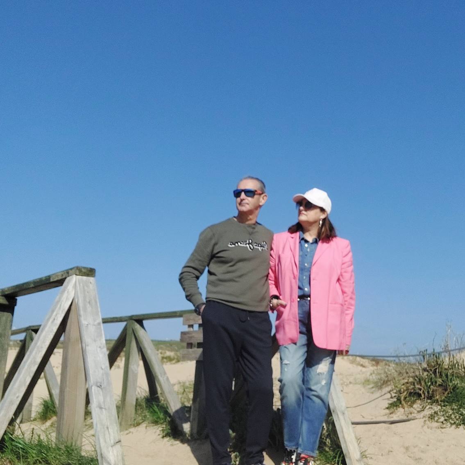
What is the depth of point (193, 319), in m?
6.08
